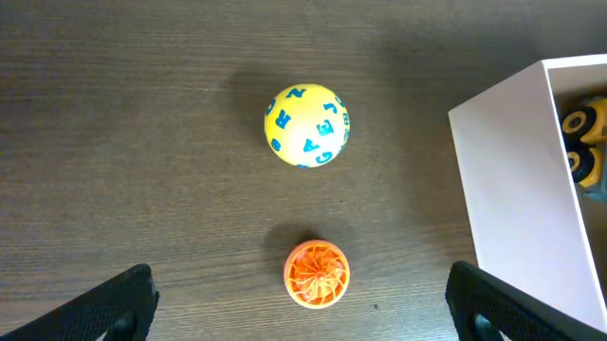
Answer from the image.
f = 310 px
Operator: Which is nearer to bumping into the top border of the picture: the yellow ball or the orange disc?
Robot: the yellow ball
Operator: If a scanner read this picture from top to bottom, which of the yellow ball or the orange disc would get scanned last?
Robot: the orange disc
